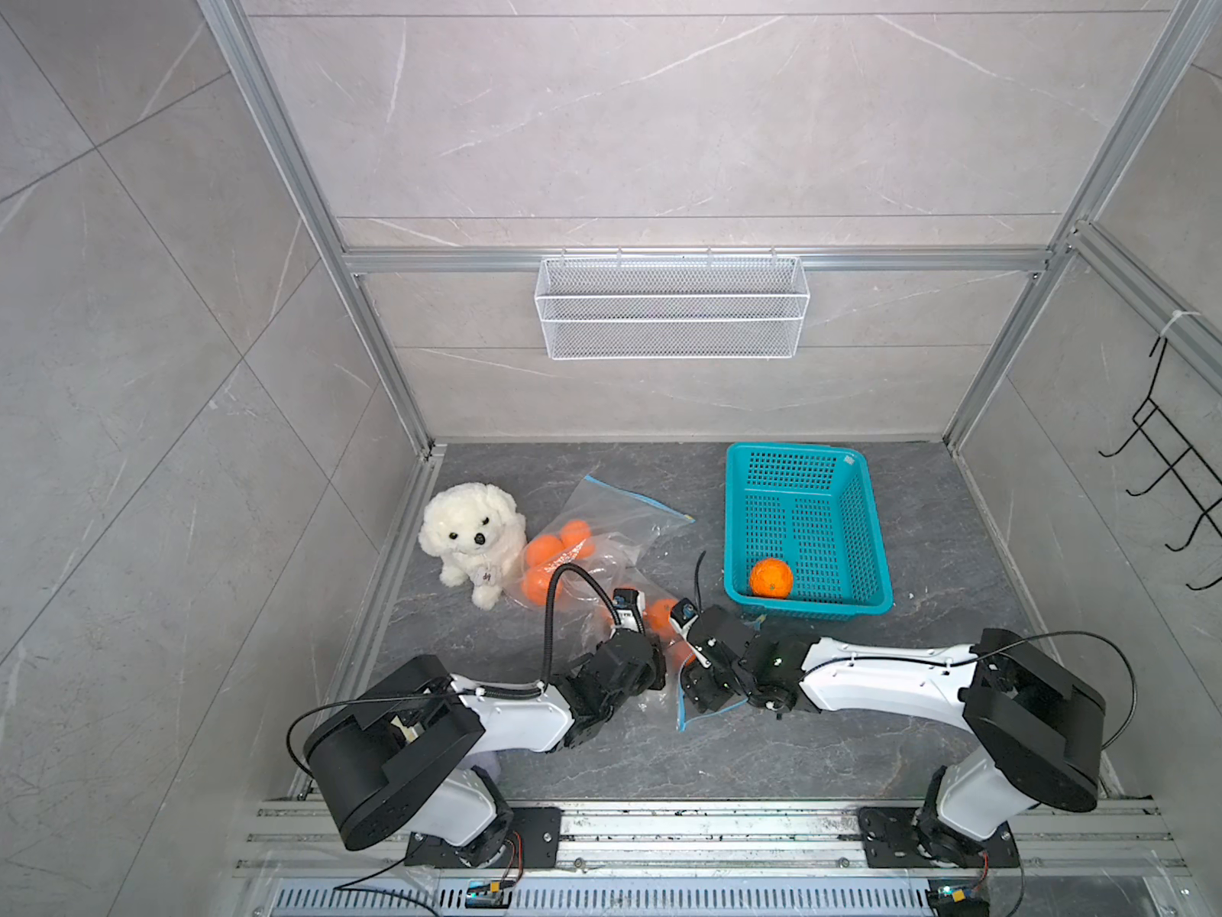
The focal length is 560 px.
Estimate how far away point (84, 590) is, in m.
0.54
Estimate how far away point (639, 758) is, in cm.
82.0
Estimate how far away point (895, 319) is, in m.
1.04
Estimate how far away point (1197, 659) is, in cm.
72.3
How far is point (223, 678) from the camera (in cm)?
72.1
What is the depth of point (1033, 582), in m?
1.05
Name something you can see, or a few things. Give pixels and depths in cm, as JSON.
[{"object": "orange six", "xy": [572, 532], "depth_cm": 100.5}, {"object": "white plush dog toy", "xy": [478, 531], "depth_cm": 86.2}, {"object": "aluminium mounting rail", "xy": [790, 840], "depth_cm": 76.2}]
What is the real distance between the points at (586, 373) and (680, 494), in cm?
31.4
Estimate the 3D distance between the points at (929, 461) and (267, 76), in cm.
129.6
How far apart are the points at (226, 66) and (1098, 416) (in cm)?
132.9
